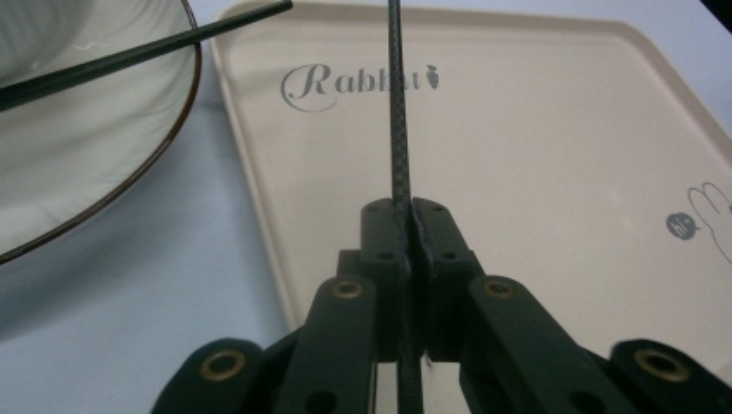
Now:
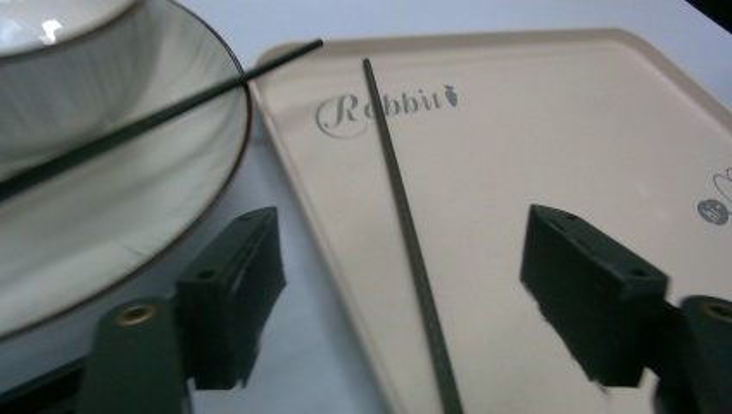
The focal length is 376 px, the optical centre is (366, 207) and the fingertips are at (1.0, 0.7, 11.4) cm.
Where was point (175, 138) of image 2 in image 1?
[116, 94]
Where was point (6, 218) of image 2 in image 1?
out of view
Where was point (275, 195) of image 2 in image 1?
[223, 166]
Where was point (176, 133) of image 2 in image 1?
[119, 88]
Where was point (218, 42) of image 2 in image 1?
out of view
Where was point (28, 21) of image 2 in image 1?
out of view
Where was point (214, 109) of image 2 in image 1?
[163, 66]
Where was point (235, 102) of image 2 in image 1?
[185, 62]
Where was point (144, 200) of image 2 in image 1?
[72, 160]
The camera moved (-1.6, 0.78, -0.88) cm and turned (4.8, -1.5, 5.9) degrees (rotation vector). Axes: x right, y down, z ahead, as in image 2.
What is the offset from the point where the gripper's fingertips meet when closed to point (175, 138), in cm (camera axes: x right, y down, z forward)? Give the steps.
In image 1: (116, 94)
Lens distortion: small
With the camera's turn undone = (116, 94) rotated by (-4.8, 1.5, -5.9) degrees = (126, 154)
Parallax in x = 126 - 175 = -49 px
Pixels from centre = 126 - 366 = -240 px
Depth = (focal length × move right - pixels from centre × move ahead) / parallax = (376 × (-1.6) - (-240) × (-0.88)) / (-49) = (-601.6 - 211.2) / (-49) = -812.8 / (-49) = 16.6 cm
Right of the camera = (x - centre x) × depth / focal length = (175 - 366) × 16.6 / 376 = -8.4 cm
Down from the camera = (y - centre y) × depth / focal length = (138 - 207) × 16.6 / 376 = -3.0 cm
From the fingertips = (right, down, depth) - fingertips = (-8.4, -3.0, 16.6) - (1.0, 0.7, 11.4) = (-9.4, -3.7, 5.2) cm
Would the fingertips close on that exact spot? no
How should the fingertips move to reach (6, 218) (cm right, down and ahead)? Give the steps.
In image 1: out of view, so can't triangulate
Depth ≈ 13.2 cm
Right of the camera = (x - centre x) × depth / focal length = (6 - 366) × 13.2 / 376 = -12.6 cm
Down from the camera = (y - centre y) × depth / focal length = (218 - 207) × 13.2 / 376 = 0.4 cm
From the fingertips = (right, down, depth) - fingertips = (-12.6, 0.4, 13.2) - (1.0, 0.7, 11.4) = (-13.6, -0.3, 1.8) cm
Would the fingertips close on that exact spot? no
